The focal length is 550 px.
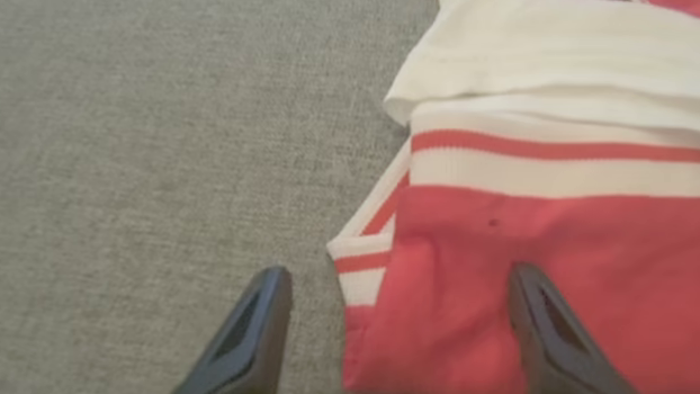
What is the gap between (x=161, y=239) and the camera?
13.0 cm

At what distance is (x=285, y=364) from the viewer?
0.367ft

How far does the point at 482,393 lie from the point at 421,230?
0.108ft

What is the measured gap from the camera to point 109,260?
12.8 centimetres

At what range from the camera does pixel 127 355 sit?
0.115 m

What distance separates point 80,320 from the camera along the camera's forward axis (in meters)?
0.120

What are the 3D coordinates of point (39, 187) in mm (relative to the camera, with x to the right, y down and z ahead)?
(-76, -2, 141)

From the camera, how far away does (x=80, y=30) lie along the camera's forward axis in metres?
0.177

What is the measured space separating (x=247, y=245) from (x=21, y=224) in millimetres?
55

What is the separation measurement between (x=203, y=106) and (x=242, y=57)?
0.068 feet

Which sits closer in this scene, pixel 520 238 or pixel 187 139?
pixel 520 238

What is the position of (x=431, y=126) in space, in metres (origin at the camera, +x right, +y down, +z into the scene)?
(0.017, -0.015, 0.116)

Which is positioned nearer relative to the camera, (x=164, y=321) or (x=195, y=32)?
(x=164, y=321)

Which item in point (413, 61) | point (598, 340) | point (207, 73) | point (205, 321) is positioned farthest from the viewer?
point (207, 73)

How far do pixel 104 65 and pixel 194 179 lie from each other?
5.4 cm

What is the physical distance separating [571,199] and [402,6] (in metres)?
0.094

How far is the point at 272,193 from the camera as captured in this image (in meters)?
0.135

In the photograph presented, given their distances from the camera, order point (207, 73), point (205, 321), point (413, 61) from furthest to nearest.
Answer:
point (207, 73) > point (413, 61) > point (205, 321)

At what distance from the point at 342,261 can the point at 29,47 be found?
0.124 metres

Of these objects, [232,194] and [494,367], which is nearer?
[494,367]

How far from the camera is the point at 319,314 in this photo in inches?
4.60

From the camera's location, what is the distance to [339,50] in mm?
163

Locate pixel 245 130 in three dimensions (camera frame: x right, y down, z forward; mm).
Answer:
(-27, -17, 147)
